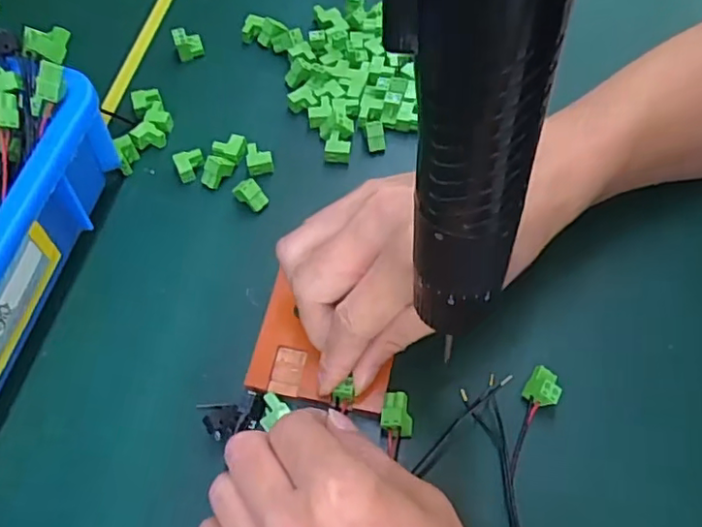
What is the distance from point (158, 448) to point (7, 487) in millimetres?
77

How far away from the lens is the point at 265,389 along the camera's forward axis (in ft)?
1.024

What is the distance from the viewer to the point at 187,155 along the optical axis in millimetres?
382

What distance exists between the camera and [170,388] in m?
0.326

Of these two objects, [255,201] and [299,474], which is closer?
[299,474]

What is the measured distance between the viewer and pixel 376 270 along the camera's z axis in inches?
10.60

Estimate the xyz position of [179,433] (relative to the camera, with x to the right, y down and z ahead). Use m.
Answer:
(-0.089, 0.089, 0.315)

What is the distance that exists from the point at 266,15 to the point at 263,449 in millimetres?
316

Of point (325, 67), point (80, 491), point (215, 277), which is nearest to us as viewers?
point (80, 491)

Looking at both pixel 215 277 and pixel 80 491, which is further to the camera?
pixel 215 277

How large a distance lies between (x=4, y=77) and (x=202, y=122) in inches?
4.71

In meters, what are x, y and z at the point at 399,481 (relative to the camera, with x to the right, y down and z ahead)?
(0.019, 0.087, 0.243)

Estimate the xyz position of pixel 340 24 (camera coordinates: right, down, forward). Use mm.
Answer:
(-7, -167, 431)

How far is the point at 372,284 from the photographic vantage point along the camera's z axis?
26.9 cm

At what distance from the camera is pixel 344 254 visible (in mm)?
278

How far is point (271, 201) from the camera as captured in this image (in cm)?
37.4

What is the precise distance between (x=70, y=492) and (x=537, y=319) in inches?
9.97

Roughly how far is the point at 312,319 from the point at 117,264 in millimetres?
139

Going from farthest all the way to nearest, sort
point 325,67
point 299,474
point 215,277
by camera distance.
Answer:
1. point 325,67
2. point 215,277
3. point 299,474

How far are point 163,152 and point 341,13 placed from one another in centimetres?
16.2

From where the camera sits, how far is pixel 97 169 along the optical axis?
0.366m

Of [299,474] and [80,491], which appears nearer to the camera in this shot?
[299,474]

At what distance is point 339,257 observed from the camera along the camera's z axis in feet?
0.914
